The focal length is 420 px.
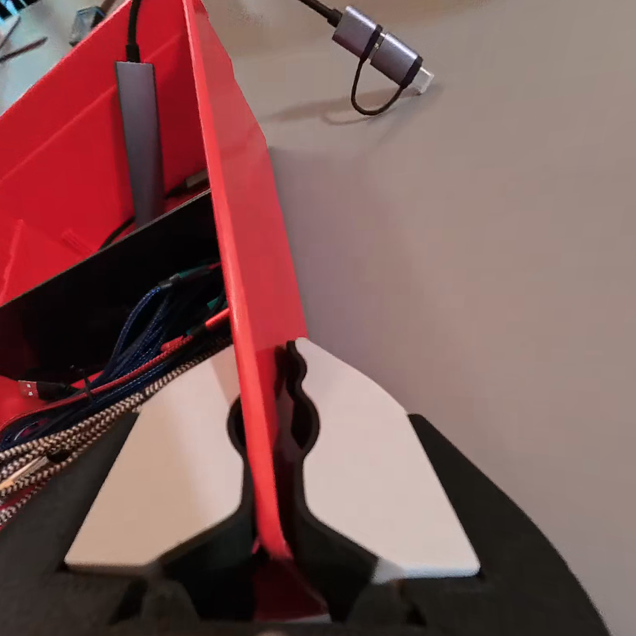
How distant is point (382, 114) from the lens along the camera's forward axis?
27.0 cm

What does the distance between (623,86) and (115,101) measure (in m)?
0.264

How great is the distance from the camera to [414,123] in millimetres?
255

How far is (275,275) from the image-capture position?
0.162 m

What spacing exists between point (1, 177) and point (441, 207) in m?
0.285

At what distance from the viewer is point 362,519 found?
0.227ft

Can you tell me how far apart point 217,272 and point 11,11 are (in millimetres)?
4561

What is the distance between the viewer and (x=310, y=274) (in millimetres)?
232

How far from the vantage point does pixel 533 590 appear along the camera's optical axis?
6.1 cm

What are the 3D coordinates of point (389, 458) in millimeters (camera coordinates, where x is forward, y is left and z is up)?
(84, -14, -29)

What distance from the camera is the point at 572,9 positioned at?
9.70 inches

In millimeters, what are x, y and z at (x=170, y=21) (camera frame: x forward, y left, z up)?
(243, 83, 159)

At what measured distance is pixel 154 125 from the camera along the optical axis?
24.6cm

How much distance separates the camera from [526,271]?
0.186 m

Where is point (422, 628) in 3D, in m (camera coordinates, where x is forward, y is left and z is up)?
(0.055, -0.014, -0.044)
